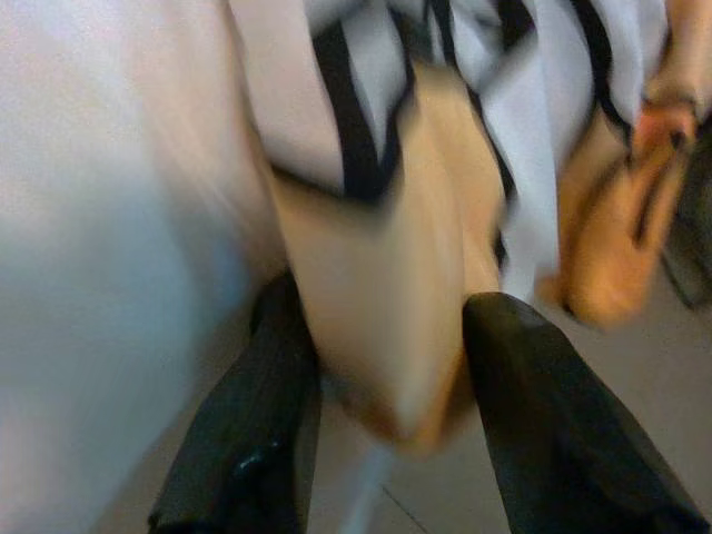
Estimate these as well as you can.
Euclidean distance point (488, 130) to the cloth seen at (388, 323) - 6.7 cm
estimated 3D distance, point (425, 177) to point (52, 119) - 5.8 cm
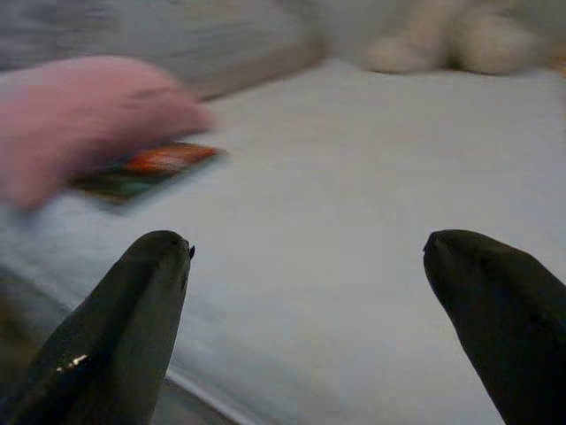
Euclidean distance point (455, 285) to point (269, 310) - 25.3 cm
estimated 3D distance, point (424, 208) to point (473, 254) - 37.6 cm
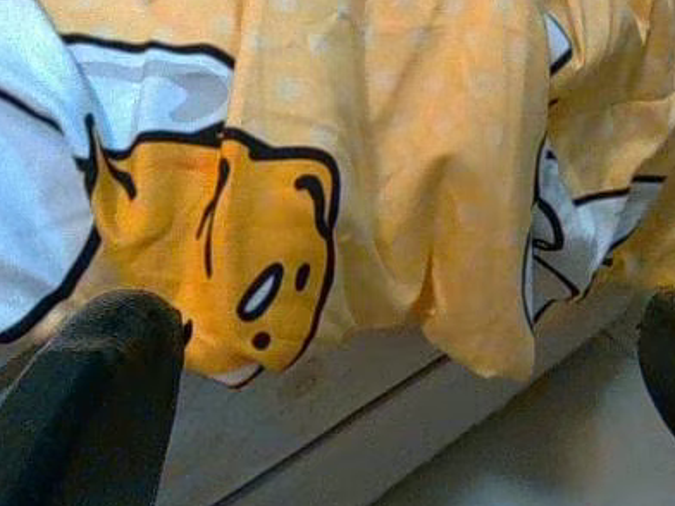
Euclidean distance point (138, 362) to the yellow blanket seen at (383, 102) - 28.9 cm
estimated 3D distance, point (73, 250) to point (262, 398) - 18.2 cm
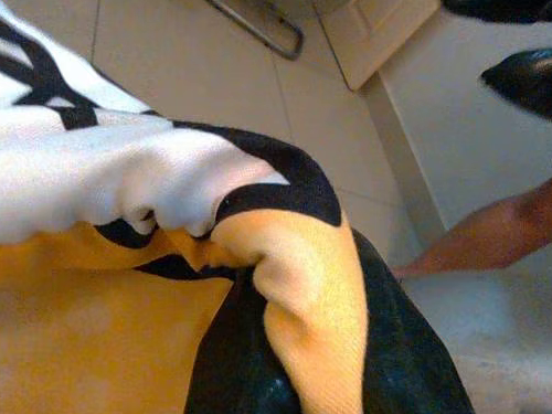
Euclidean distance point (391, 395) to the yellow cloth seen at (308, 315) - 1.4 cm
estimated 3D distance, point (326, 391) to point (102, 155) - 5.0 cm
